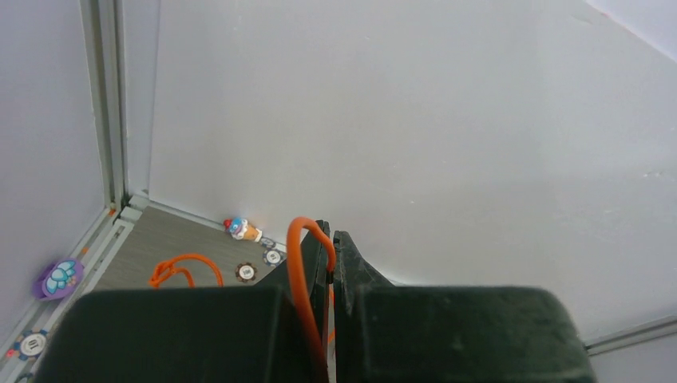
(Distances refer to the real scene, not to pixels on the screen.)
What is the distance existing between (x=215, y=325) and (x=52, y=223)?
0.59 meters

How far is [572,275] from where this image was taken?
0.71 m

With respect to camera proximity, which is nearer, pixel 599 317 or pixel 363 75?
pixel 363 75

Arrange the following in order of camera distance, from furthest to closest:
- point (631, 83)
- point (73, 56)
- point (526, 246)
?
point (526, 246)
point (631, 83)
point (73, 56)

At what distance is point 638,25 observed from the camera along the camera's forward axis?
1.205 ft

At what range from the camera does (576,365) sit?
3.0 centimetres

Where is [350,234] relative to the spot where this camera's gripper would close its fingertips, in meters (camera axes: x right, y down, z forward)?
(0.026, 0.064, 0.532)

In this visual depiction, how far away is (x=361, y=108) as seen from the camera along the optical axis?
1.566 ft

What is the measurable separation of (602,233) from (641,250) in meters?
0.10

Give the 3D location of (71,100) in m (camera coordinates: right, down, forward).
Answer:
(-0.319, -0.110, 0.407)

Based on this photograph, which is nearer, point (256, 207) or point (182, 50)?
point (182, 50)

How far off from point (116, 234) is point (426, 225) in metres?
0.55

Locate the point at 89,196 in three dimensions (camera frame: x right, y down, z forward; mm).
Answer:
(-404, 7, 554)

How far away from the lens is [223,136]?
539 millimetres

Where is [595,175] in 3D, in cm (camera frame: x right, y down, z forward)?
(38.9, -2.5, 51.8)

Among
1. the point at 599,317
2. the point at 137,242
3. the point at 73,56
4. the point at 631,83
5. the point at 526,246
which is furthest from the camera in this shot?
the point at 599,317

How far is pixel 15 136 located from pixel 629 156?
2.478 ft

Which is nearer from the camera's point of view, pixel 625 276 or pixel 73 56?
pixel 73 56

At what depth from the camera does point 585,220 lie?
1.928 feet

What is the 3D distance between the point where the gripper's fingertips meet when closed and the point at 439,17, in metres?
0.34

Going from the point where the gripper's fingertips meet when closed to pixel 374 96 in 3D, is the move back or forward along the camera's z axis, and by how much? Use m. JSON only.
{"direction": "forward", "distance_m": 0.313}

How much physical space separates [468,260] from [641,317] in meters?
0.47

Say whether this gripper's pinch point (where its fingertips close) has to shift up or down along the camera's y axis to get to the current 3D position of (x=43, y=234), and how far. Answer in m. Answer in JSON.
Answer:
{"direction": "down", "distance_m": 0.040}

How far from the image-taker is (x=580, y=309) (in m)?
0.80

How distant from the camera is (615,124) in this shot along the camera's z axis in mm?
454

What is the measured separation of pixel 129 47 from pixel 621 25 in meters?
0.58

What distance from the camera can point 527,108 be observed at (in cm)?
45.0
